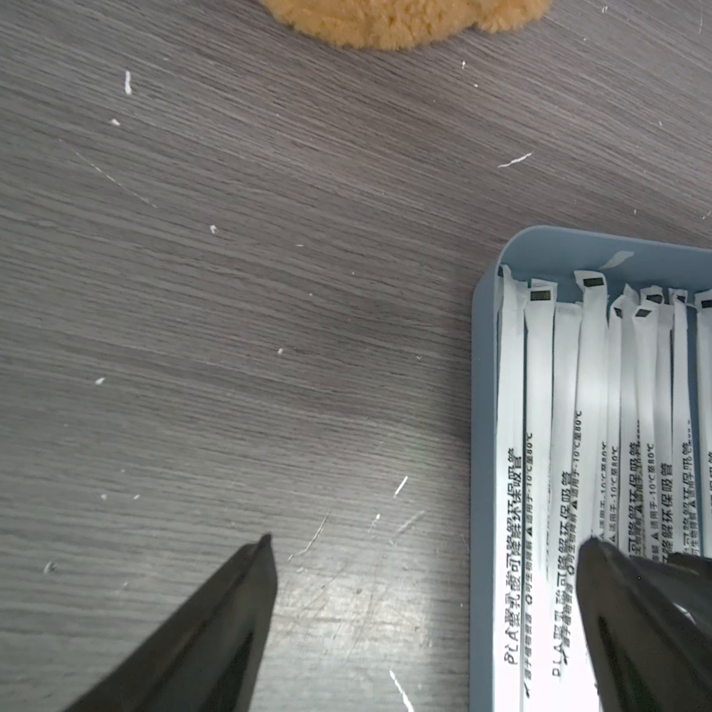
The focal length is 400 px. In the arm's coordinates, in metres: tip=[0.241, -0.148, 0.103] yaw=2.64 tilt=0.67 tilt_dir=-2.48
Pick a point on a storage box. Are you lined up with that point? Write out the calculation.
Storage box: pixel (544, 253)
Spot straight below the gripper: (354, 492)
Offset right in the picture ≈ 0.087 m
Offset up in the picture ≈ 0.106 m
Picture right, in the arm's axes = (cos(yaw), sin(yaw)) = (cos(2.64), sin(2.64)) = (-0.877, 0.481)
Picture up, in the arm's axes = (-sin(yaw), cos(yaw)) = (-0.481, -0.877)
Move = offset right * picture right + offset up * picture up = 0.087 * (-0.877, 0.481) + 0.106 * (-0.481, -0.877) = (-0.127, -0.051) m
Goal = tip + move = (0.241, -0.148) + (-0.127, -0.051) = (0.114, -0.199) m
Length of the move = sqrt((-0.127)^2 + (-0.051)^2) = 0.137 m
Lined up (within 0.02 m)? 0.137 >= 0.02, so no
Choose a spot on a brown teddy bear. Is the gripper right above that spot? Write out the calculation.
Brown teddy bear: pixel (350, 23)
Spot straight below the gripper: (354, 492)
Offset right in the picture ≈ -0.010 m
Offset up in the picture ≈ 0.200 m
Picture right, in the arm's axes = (cos(yaw), sin(yaw)) = (cos(2.64), sin(2.64)) = (-0.877, 0.481)
Picture up, in the arm's axes = (-sin(yaw), cos(yaw)) = (-0.481, -0.877)
Move = offset right * picture right + offset up * picture up = -0.010 * (-0.877, 0.481) + 0.200 * (-0.481, -0.877) = (-0.087, -0.180) m
Goal = tip + move = (0.241, -0.148) + (-0.087, -0.180) = (0.154, -0.328) m
Length of the move = sqrt((-0.087)^2 + (-0.180)^2) = 0.200 m
Lined up (within 0.02 m)? 0.200 >= 0.02, so no
